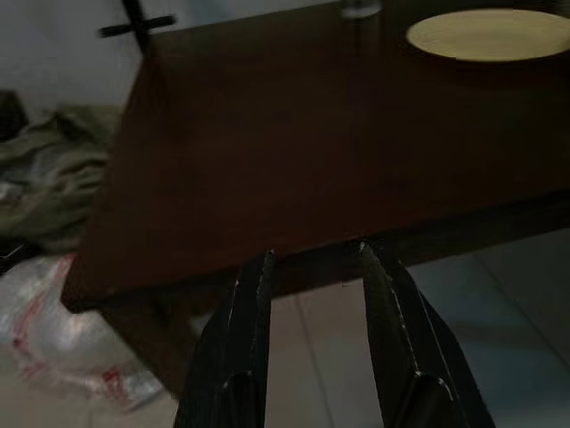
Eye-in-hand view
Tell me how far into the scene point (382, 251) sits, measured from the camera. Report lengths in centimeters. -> about 9.9 cm
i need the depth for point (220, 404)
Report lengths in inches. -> about 2.4 in
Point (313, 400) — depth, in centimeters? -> about 87.1 cm
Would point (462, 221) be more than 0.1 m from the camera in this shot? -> yes
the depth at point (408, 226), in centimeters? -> about 25.7 cm
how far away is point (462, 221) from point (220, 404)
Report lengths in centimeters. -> about 24.9 cm
